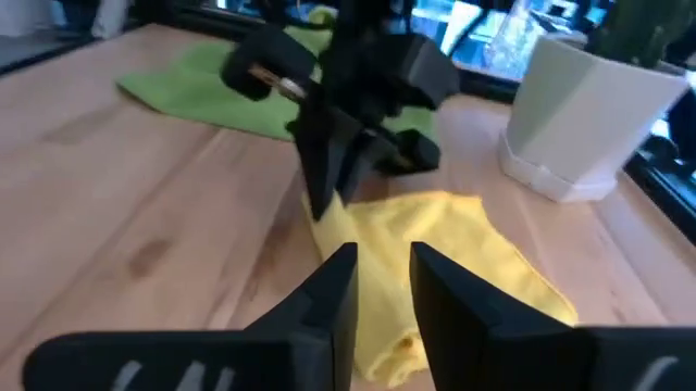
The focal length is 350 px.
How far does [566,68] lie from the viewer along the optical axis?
1.051 ft

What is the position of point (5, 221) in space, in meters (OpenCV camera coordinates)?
(-0.222, 0.015, 0.226)

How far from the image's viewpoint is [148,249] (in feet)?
0.75

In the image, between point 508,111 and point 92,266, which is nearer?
point 92,266

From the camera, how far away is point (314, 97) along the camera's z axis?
0.24 metres

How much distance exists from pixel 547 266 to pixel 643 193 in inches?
9.90

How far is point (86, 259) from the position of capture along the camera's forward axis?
215mm

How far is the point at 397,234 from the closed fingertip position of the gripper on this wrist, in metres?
0.17

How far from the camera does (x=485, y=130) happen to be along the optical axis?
19.39 inches

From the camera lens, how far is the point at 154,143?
320 millimetres

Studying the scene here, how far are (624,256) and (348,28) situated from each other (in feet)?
1.04

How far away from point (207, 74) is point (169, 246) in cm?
30.0

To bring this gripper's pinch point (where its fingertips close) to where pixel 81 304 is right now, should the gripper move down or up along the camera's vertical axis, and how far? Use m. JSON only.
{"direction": "down", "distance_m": 0.041}

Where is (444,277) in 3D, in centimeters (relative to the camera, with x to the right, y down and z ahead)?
(2.1, 1.8, 7.9)

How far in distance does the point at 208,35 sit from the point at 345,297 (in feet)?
2.09

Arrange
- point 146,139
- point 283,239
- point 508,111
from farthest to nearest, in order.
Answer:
point 508,111 > point 146,139 > point 283,239

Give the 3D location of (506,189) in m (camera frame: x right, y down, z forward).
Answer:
(0.167, -0.009, 0.378)

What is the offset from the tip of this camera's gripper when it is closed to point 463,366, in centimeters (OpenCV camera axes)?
(1.1, 1.4, -4.2)

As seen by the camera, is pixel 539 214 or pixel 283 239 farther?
pixel 539 214

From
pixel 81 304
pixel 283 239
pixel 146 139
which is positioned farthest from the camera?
pixel 146 139

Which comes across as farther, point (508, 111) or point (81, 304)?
point (508, 111)

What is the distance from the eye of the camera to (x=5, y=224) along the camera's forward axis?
0.733ft

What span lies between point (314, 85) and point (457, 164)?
0.720ft

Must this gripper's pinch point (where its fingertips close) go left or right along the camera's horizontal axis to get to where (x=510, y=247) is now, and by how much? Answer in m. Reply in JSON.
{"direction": "right", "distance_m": 0.123}

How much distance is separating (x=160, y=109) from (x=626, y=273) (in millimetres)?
471

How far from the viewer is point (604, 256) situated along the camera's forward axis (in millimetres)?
317

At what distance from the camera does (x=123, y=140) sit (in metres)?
0.32
